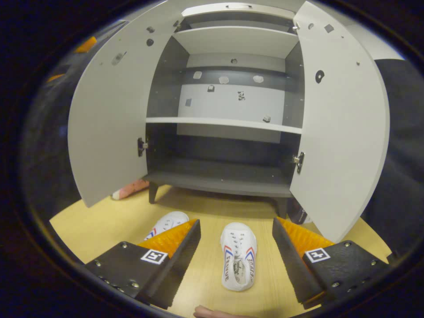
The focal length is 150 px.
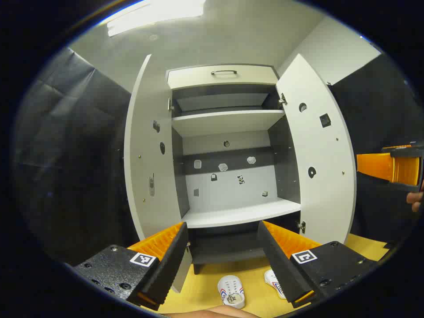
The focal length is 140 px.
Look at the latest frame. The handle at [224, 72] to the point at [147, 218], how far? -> 25 inches
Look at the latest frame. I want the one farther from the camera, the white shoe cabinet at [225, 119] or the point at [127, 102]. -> the point at [127, 102]
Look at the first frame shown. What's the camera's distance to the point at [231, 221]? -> 16 inches
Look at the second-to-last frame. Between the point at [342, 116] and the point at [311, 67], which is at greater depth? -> the point at [311, 67]
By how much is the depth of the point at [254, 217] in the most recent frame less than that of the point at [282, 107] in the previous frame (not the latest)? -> 6 inches
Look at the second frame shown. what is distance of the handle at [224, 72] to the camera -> 19 inches
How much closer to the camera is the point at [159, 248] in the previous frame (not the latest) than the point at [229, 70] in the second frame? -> 16 inches
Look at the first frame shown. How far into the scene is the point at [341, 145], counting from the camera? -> 6 inches
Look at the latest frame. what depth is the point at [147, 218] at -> 10 inches
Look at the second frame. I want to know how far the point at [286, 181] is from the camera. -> 21 inches
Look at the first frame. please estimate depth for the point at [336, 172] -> 7 inches
